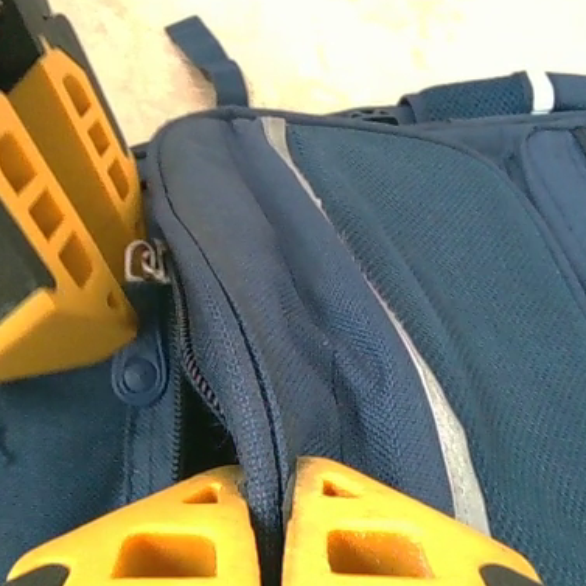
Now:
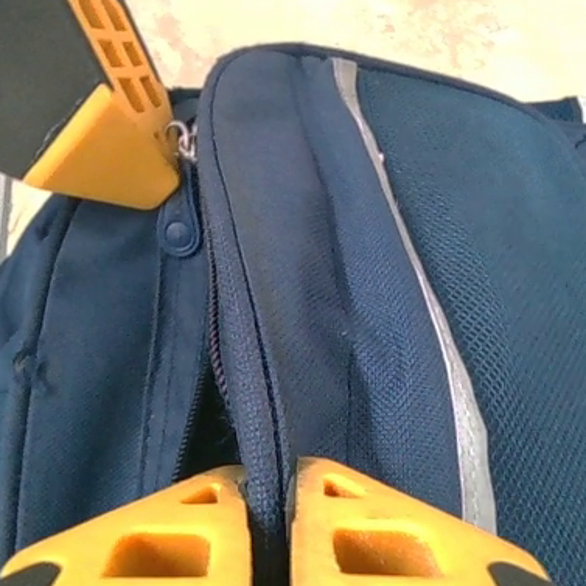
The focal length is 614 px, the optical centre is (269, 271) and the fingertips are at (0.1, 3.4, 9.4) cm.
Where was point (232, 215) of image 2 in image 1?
[199, 246]
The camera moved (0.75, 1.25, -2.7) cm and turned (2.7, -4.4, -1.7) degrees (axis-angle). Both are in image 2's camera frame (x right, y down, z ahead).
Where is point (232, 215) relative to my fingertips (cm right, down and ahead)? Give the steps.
Same point in image 1: (199, 246)
Lens distortion: small
Without the rotation = (199, 246) rotated by (-2.7, 4.4, 1.7) degrees = (247, 274)
Shift in y = 274 - 215 = 59 px
Pixels from centre = 274 - 271 = 3 px
Depth = (focal length * move down - pixels from centre * move ahead) / shift = (614 * 1.25 - 3 * (-2.7)) / 59 = (767.5 - (-8.1)) / 59 = 775.6 / 59 = 13.1 cm
Right of the camera = (x - centre x) * depth / focal length = (232 - 269) * 13.1 / 614 = -0.8 cm
Down from the camera = (y - centre y) * depth / focal length = (215 - 271) * 13.1 / 614 = -1.2 cm
From the fingertips = (right, down, depth) - fingertips = (-0.8, -1.2, 13.1) - (0.1, 3.4, 9.4) = (-0.9, -4.6, 3.7) cm
Between the fingers? no
